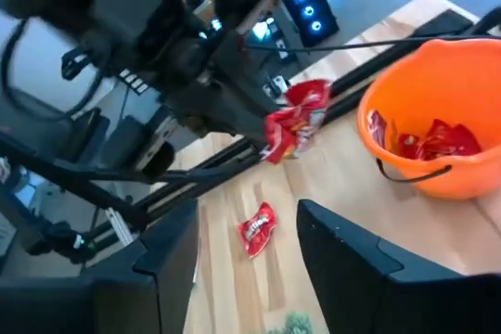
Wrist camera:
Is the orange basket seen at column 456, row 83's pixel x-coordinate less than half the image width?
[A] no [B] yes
A
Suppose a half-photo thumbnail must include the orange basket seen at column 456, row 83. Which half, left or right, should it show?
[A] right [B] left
A
